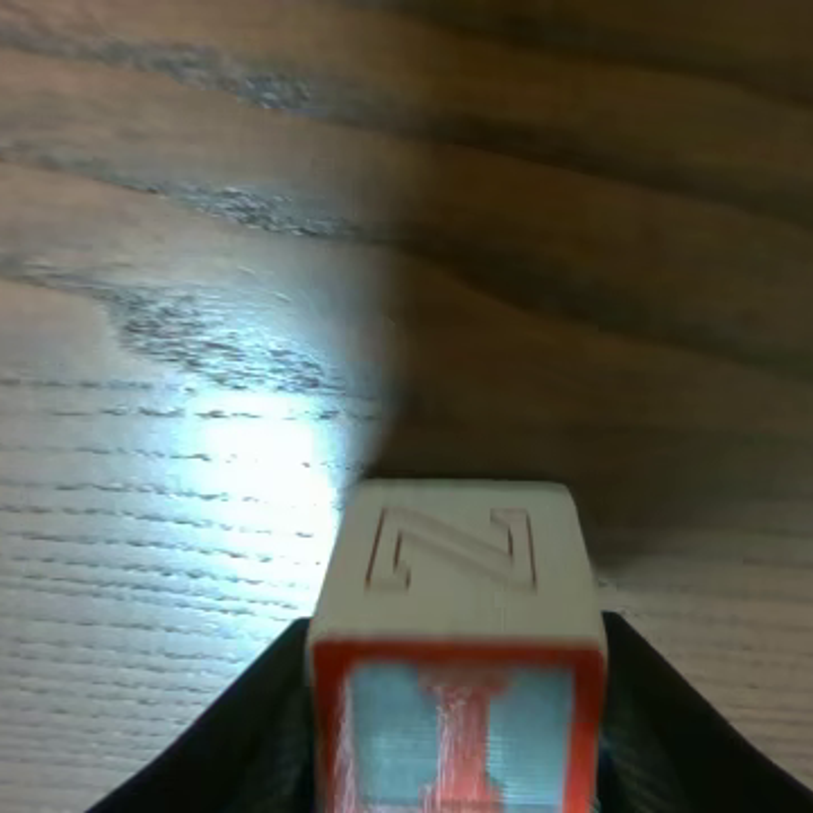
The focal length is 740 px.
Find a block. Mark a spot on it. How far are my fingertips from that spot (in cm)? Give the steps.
Where the fingertips would meet: pixel (445, 672), depth: about 9.5 cm
Block: pixel (457, 631), depth: about 7.6 cm
Ahead = object depth - fingertip depth = 7.6 - 9.5 = -1.9 cm
Right of the fingertips: about 0.1 cm
Down from the fingertips: about -1.1 cm
Straight-line distance = sqrt(ahead^2 + right^2 + down^2) = sqrt((-1.9)^2 + 0.1^2 + (-1.1)^2) = 2.2 cm
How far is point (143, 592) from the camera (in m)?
0.111
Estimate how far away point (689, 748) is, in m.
0.061
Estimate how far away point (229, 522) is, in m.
0.105
